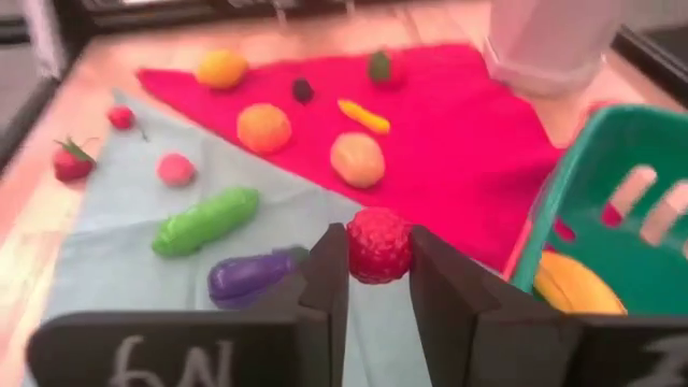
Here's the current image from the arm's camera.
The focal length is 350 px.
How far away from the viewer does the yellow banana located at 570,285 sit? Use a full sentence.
The photo places the yellow banana located at 570,285 at a depth of 21.9 centimetres.
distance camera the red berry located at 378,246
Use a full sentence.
The red berry located at 378,246 lies at roughly 9.7 centimetres from the camera.
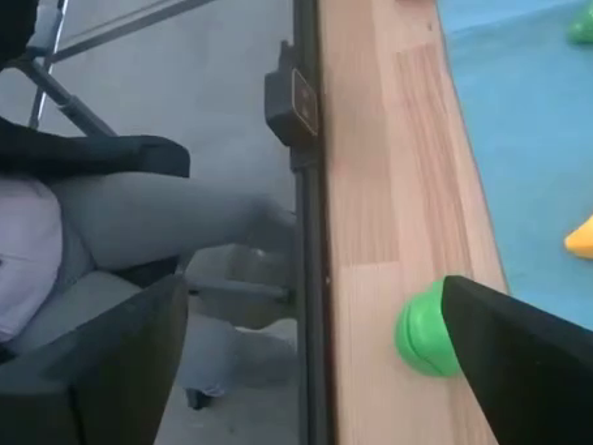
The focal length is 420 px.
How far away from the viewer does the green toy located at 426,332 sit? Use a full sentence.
The photo places the green toy located at 426,332 at a depth of 23.6 centimetres.
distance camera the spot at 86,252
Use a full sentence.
The spot at 86,252 lies at roughly 69.9 centimetres from the camera.
